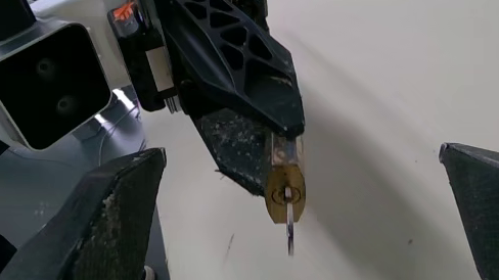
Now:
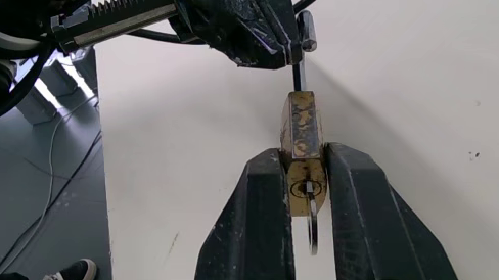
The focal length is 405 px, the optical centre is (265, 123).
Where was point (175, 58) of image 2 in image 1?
hidden
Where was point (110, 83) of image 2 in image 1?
hidden
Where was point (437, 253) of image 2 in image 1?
on the gripper
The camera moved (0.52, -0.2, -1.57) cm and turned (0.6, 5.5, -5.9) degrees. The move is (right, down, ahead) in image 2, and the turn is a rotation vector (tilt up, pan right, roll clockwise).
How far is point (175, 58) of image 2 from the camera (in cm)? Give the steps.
Match in image 1: hidden, so can't triangulate
Depth by eye ≈ 39.4 cm
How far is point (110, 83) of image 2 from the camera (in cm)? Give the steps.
Match in image 1: hidden, so can't triangulate
Depth by eye ≈ 39.9 cm
